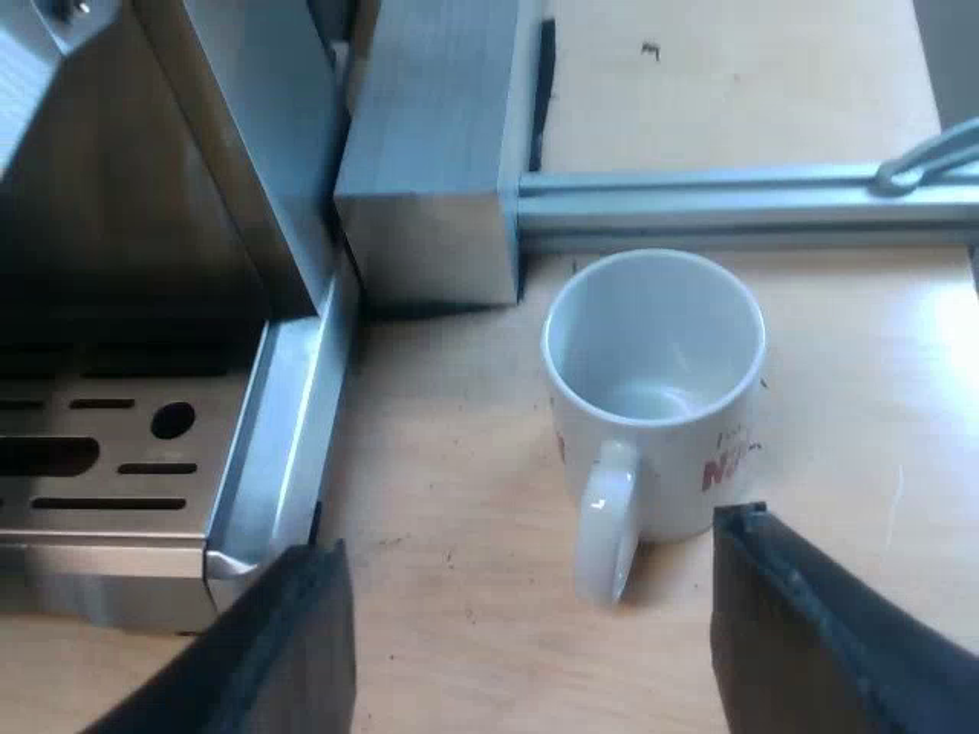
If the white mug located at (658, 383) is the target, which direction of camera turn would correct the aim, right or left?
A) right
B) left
A

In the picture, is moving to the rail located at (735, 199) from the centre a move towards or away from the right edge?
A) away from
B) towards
B

